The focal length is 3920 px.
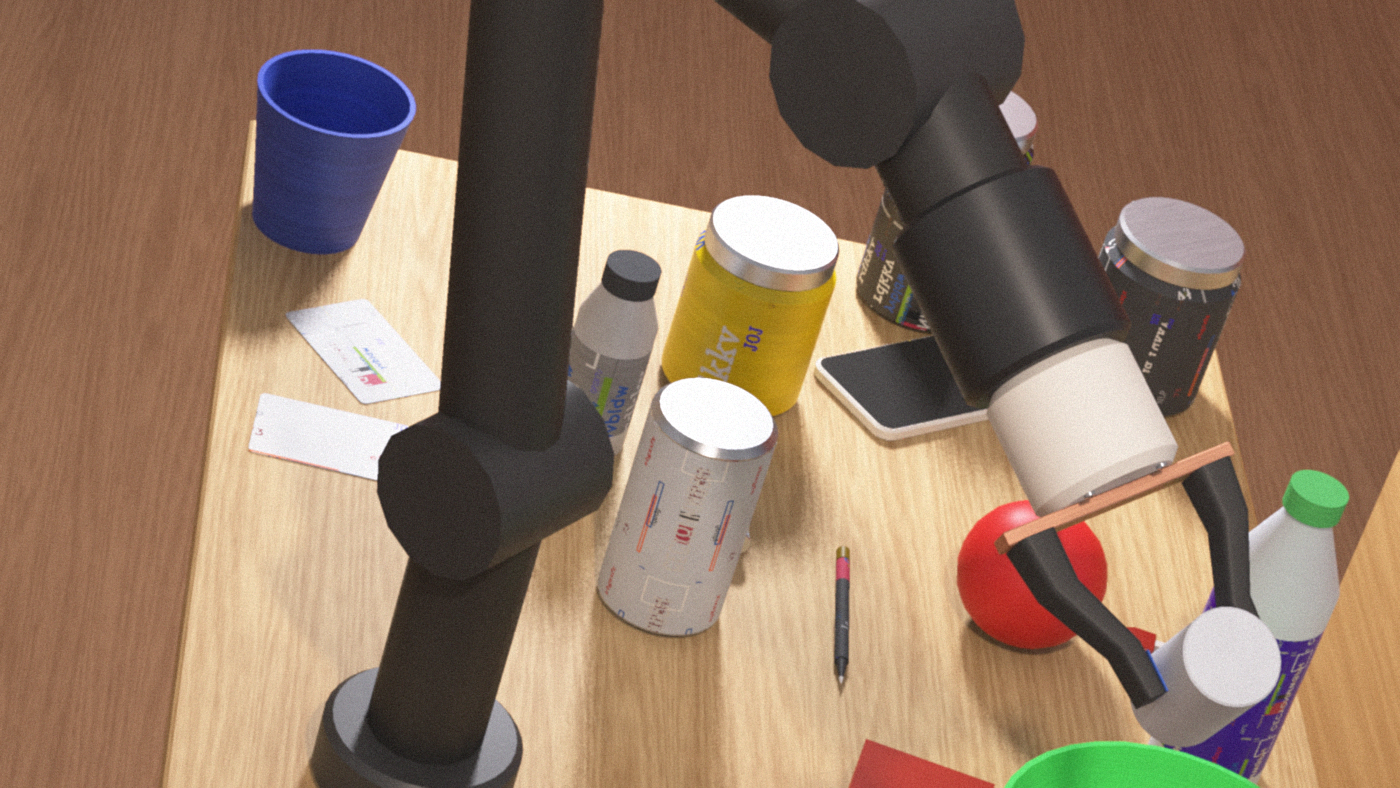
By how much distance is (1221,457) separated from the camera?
158.1 cm

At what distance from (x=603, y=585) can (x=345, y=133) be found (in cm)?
37.0

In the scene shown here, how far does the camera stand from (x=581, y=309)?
2.08m

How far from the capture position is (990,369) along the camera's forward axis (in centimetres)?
155.7

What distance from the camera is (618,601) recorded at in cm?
200.0

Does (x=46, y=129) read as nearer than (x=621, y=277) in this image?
No

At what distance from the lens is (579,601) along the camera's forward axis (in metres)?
2.01

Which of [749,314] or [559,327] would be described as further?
[749,314]

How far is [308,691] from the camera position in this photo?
6.230ft

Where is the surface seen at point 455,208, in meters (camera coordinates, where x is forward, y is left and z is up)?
(1.695, 0.106, 0.080)

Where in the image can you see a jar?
(1173, 291)

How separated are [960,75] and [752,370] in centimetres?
58.6

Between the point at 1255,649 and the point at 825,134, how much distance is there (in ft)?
0.90

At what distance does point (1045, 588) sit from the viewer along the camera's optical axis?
5.067ft

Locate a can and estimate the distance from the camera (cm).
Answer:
(687, 507), 195.5 cm

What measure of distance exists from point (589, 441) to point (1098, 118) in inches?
89.17

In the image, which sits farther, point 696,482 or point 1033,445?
point 696,482

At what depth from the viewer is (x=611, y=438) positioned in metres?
2.11

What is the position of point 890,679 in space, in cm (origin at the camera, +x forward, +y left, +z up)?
(202.5, -9.8, -14.8)
